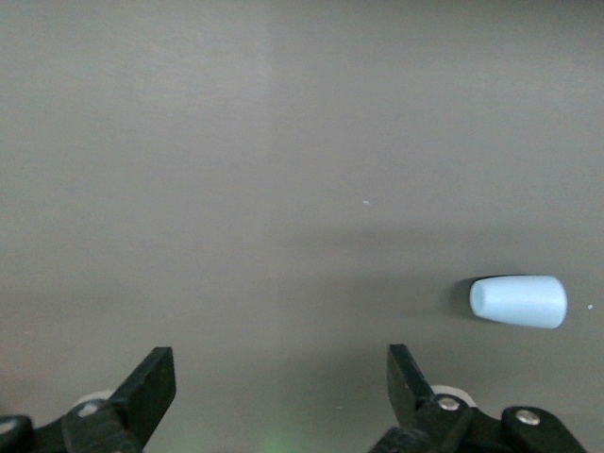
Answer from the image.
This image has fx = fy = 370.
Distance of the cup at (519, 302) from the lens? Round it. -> 20 inches.
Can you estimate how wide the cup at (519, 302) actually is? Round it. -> 3 inches.
